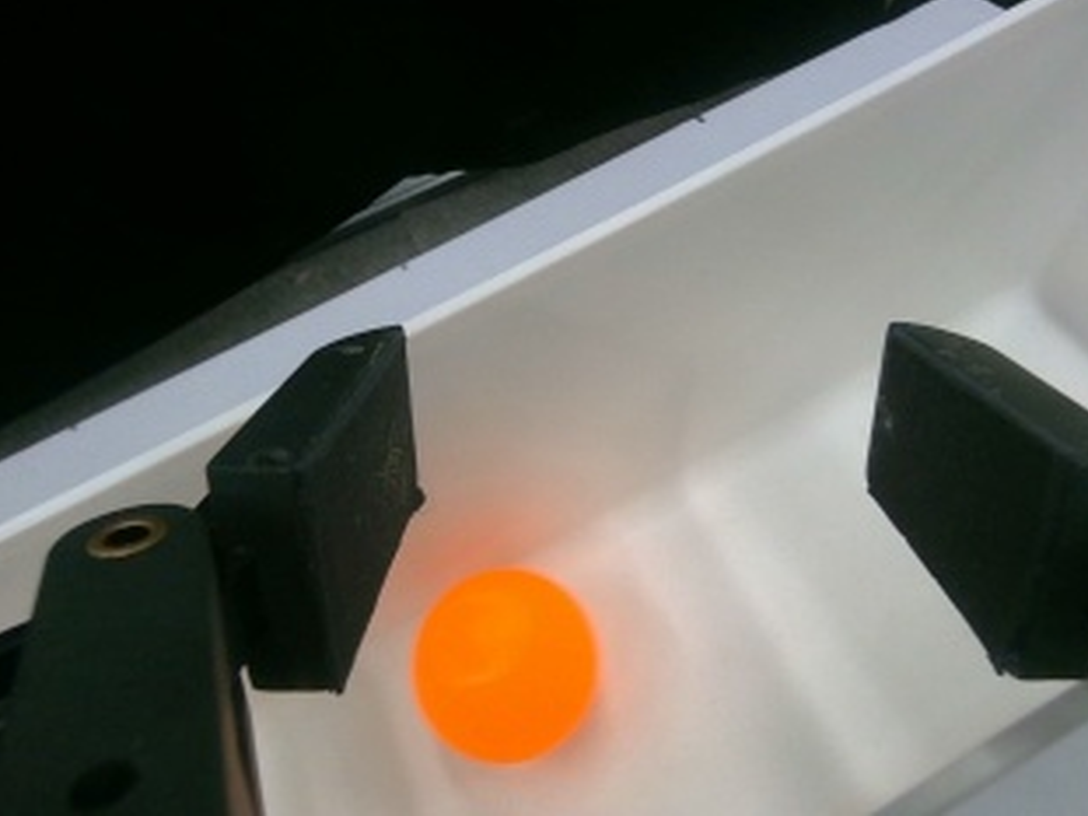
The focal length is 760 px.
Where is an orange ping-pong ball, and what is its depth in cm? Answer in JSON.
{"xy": [505, 649], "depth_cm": 16.6}
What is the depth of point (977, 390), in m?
0.084
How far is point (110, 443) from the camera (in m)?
0.260
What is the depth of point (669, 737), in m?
0.177
